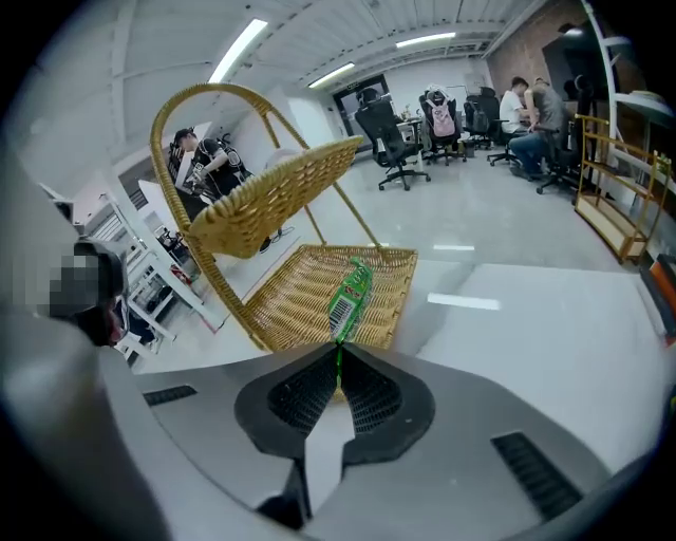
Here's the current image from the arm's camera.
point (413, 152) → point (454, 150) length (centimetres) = 149
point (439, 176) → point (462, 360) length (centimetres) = 227
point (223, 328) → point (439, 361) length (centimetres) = 137
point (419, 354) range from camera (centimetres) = 17
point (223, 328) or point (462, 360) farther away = point (223, 328)
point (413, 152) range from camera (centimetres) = 150
